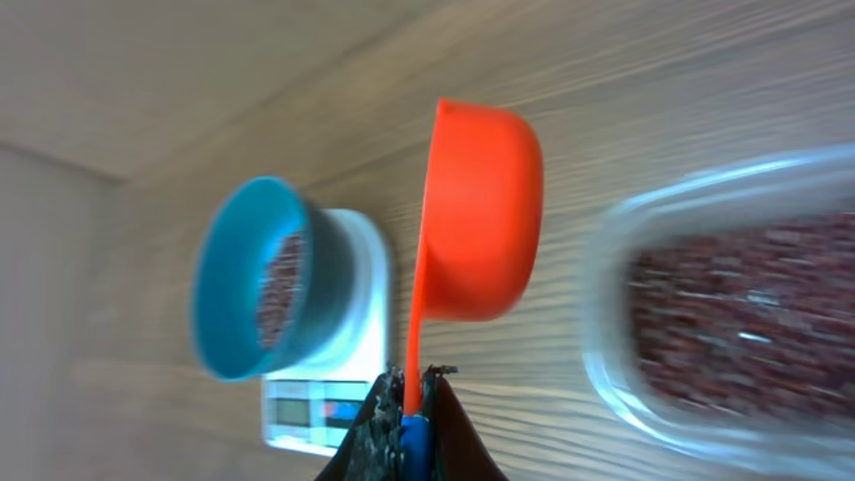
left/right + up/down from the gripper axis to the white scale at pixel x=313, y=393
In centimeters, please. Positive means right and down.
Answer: -10.1, 21.8
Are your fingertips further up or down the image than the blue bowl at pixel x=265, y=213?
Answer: down
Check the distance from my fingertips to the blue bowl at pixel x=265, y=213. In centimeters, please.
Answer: 35.0
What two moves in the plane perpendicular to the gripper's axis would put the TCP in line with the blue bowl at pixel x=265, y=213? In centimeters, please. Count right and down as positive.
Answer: -15.1, 7.6
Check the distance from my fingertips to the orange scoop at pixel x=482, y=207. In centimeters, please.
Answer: 4.3
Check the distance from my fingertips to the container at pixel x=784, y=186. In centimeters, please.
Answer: 18.3
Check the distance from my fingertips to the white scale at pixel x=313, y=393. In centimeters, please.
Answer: 32.8
